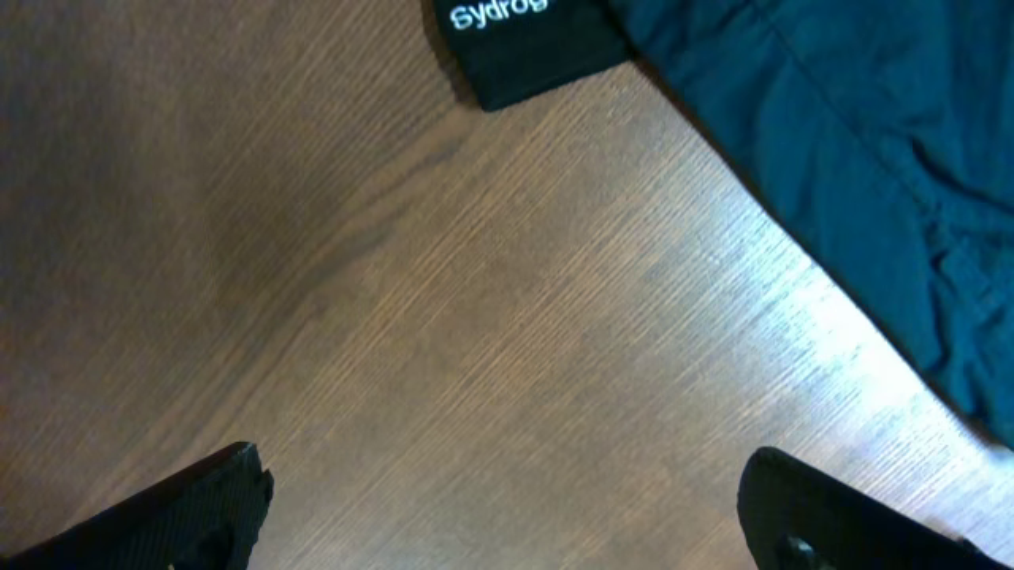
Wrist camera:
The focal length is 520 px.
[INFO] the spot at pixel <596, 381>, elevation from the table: 0 millimetres
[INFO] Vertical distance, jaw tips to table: 144 millimetres
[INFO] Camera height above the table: 229 millimetres
